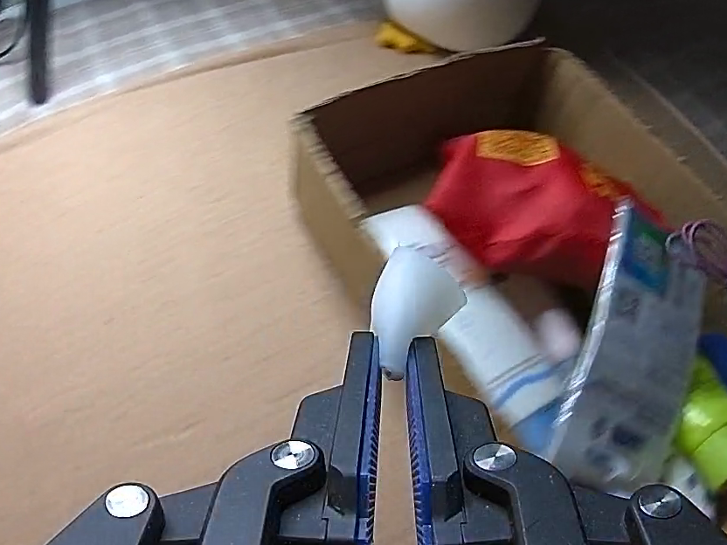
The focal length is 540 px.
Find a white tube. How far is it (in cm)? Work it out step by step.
Location: (415, 296)
Opposite edges: (375, 288), (431, 336)
Span in pixels = √((431 - 375)² + (336 - 288)²) = 74 px
True span ≈ 1.7 cm
Distance from the camera = focal length × true span / span in pixels = 540 × 1.7 / 74 = 12.4 cm
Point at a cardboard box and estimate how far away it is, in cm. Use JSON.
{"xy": [367, 146], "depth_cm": 27.0}
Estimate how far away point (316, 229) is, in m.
0.257
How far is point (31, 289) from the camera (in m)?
0.220
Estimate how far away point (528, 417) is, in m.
0.189
